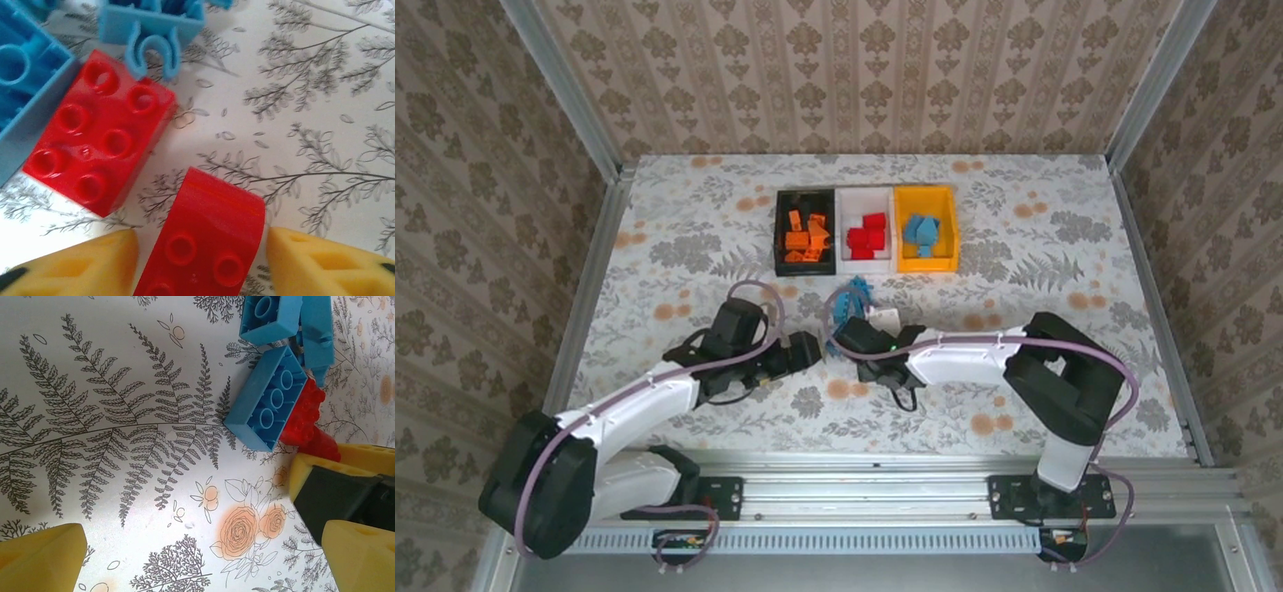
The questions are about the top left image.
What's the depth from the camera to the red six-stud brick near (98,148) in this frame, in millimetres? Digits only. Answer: 78
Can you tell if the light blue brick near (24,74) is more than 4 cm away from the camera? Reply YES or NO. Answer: YES.
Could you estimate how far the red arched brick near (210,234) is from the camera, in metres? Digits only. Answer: 0.077
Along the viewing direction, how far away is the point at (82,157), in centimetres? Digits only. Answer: 7.8
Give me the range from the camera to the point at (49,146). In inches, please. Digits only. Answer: 3.0
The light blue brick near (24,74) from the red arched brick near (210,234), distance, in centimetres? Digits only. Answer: 7.8
